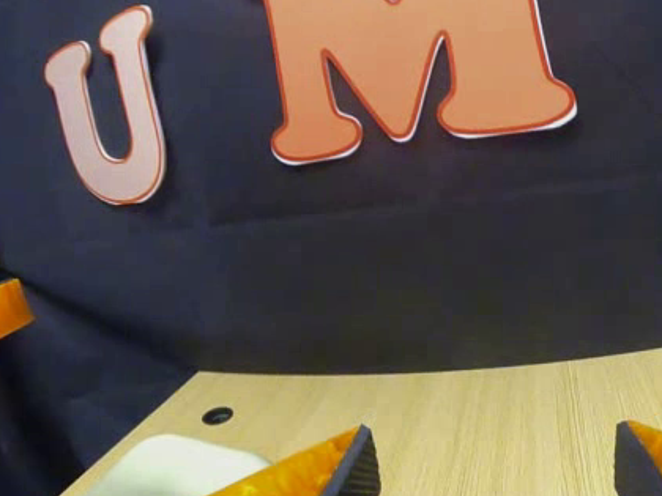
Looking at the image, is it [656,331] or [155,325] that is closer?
[656,331]

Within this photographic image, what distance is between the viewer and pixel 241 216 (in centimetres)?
68.0

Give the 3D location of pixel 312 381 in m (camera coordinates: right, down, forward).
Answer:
(-0.037, 0.237, 0.778)

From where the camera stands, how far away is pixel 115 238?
0.788 m

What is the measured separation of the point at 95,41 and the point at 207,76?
0.231 m

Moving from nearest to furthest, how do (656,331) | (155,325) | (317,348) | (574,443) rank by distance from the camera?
(574,443), (656,331), (317,348), (155,325)

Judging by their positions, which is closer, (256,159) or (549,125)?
(549,125)

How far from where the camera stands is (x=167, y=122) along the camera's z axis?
2.151 ft

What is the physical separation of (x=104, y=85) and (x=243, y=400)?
57.7 cm

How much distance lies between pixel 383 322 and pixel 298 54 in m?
0.405

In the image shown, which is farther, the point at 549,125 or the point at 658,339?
the point at 658,339

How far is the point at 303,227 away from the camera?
25.77 inches

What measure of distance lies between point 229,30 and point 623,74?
467 millimetres

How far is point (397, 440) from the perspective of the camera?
1.925 ft

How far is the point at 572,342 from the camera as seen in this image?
0.599m

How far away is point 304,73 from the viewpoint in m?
0.557

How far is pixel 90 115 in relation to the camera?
0.700 m

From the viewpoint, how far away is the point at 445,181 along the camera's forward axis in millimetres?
559

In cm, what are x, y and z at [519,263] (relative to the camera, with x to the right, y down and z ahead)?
(22.3, 2.3, 57.5)

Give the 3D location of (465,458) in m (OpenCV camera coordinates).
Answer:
(0.135, 0.273, 0.513)

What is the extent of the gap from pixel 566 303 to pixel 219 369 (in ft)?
1.887

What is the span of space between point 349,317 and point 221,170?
28.2cm

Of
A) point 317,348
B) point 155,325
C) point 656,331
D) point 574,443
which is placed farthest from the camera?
point 155,325
